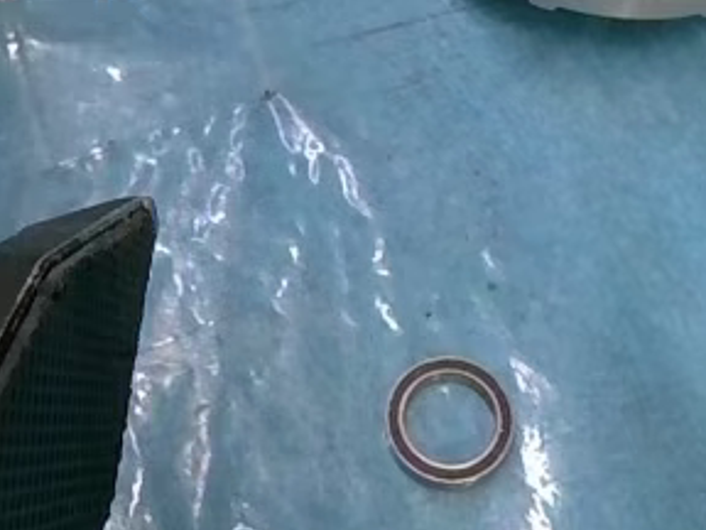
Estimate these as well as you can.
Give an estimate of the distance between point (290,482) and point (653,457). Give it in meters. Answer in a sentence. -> As the crow flies, point (290,482) to point (653,457) is 0.057 meters.
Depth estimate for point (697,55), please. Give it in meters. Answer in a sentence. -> Point (697,55) has a depth from the camera of 0.196 meters.
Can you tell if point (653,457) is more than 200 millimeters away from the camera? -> no
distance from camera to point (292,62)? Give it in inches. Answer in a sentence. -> Relative to the camera, point (292,62) sits at a depth of 7.6 inches.
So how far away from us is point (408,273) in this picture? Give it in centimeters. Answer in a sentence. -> Along the camera's viewing axis, point (408,273) is 17.0 centimeters out.
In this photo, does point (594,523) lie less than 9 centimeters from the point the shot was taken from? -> no
